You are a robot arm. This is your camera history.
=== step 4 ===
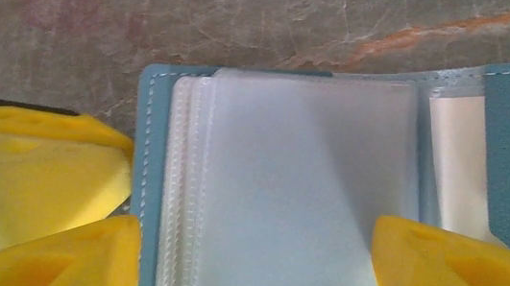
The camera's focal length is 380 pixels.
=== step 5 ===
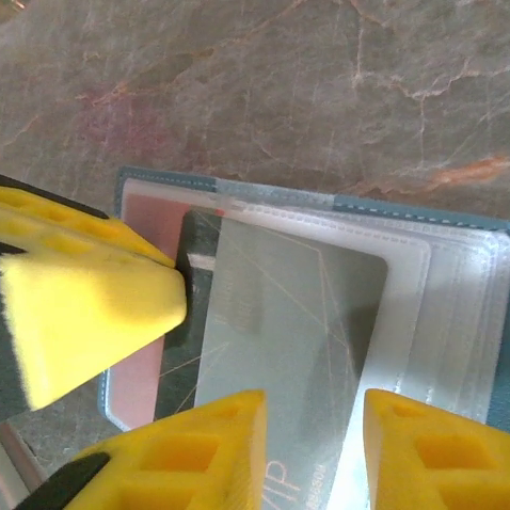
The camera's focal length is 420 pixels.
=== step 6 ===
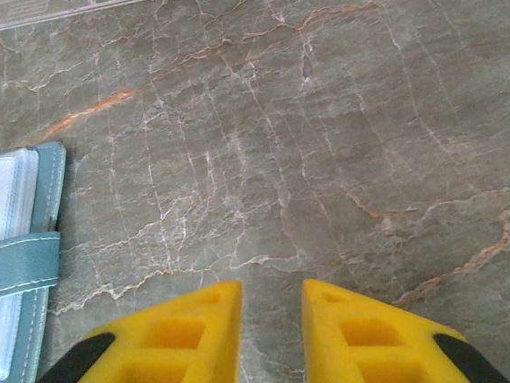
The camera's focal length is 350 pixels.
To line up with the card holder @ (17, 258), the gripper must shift left.
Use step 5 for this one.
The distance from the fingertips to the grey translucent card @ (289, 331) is 2.6 cm.
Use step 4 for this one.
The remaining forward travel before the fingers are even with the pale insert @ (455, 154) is 1.3 cm.
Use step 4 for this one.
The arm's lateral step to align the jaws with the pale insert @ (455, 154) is 5.2 cm to the right.
